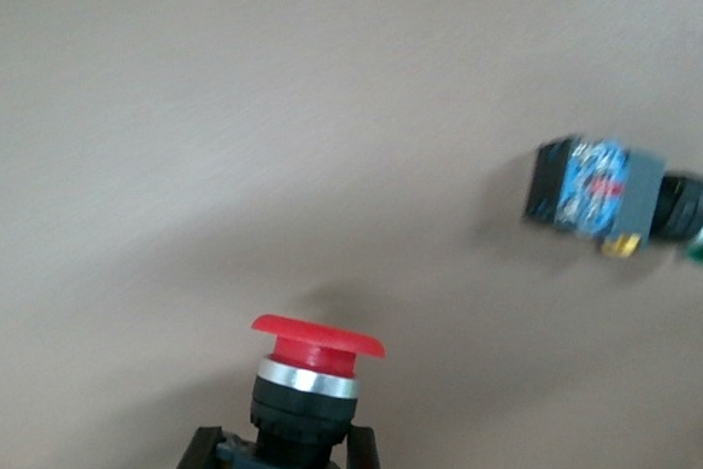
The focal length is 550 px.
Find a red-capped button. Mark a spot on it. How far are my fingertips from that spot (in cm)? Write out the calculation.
Where the fingertips would meet: pixel (282, 458), depth ≈ 16.4 cm
Red-capped button: pixel (317, 347), depth ≈ 14.8 cm
Ahead = object depth - fingertip depth = 14.8 - 16.4 = -1.6 cm
Right of the fingertips ≈ 1.0 cm
Down from the fingertips ≈ -3.6 cm
Distance = √(ahead² + right² + down²) = √((-1.6)² + 1.0² + (-3.6)²) = 4.1 cm
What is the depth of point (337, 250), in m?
0.227
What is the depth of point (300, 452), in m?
0.143
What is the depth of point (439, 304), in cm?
23.4
